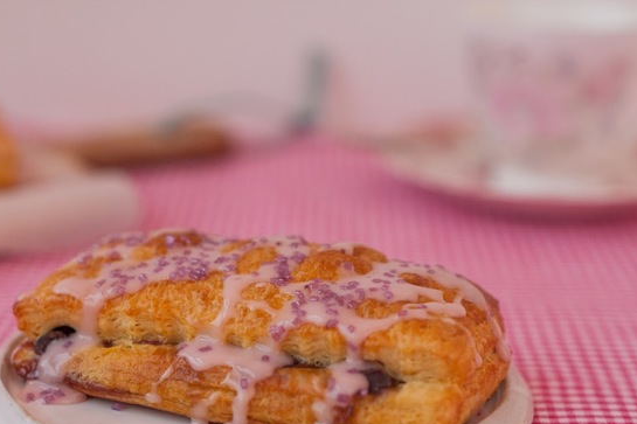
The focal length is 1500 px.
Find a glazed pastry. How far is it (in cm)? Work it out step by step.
Pixel: (267, 336)
Endpoints: (14, 312), (509, 358)
Size in the image = sqrt((509 - 14)^2 + (358 - 312)^2) = 497 px
True size ≈ 13.6 cm
Distance = focal length * true size / size in the image = 1500 * 13.6 / 497 = 41.0 cm
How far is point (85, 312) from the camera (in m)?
0.424
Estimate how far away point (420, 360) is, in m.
0.390
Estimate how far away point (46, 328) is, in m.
0.432
